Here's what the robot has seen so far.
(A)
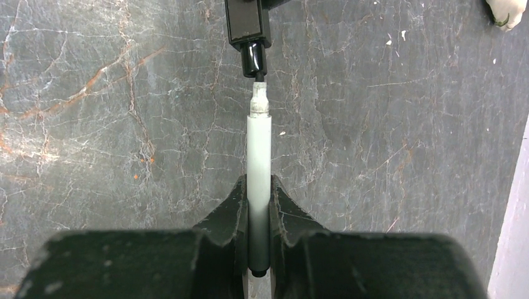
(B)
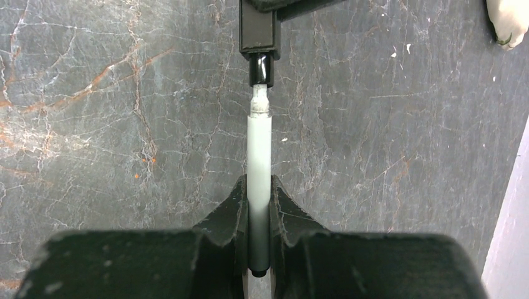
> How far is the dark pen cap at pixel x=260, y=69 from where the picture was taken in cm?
~9.3 cm
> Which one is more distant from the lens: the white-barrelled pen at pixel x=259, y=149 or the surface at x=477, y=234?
The surface at x=477, y=234
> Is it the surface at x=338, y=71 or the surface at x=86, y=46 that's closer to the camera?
The surface at x=86, y=46
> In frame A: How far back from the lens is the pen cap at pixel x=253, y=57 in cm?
~9.5 cm
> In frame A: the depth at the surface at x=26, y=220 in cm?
~15.8 cm
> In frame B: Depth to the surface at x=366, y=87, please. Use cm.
~27.0 cm
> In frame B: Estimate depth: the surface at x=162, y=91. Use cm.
~18.2 cm
